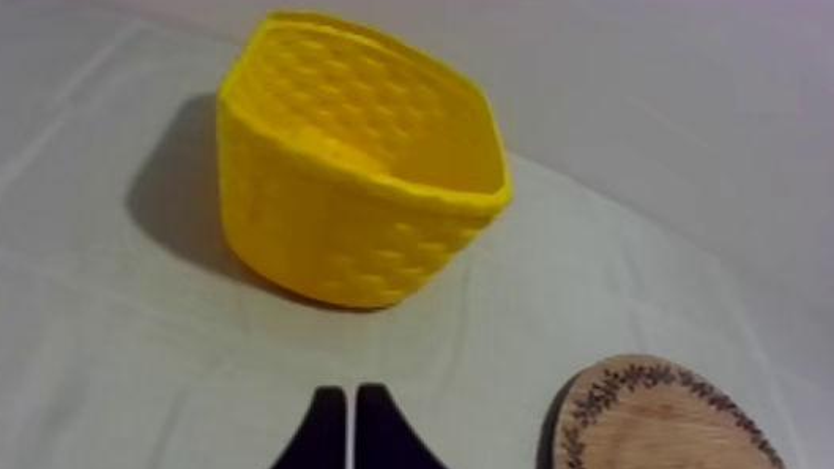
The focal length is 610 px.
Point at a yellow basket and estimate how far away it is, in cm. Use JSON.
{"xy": [366, 182], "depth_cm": 32.7}
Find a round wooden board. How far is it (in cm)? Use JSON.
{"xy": [664, 453], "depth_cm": 41.9}
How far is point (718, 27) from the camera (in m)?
0.562
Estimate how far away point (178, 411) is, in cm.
31.7
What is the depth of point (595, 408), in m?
0.418
